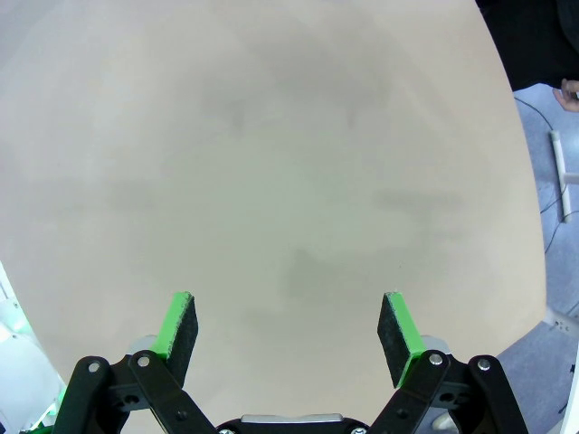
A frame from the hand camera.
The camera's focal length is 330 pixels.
From the camera's viewpoint, the farther of point (559, 357) and point (141, 128) is point (559, 357).
In this image, the depth of point (380, 36) is roughly 0.272m.
Along the camera's viewing axis, point (366, 244) is 0.298m out.
Relative to the camera, point (499, 411) sits at a depth of 0.065m.
The distance from the camera to point (429, 381) is 0.080m.
In camera coordinates, point (106, 268) has a depth of 0.270m.
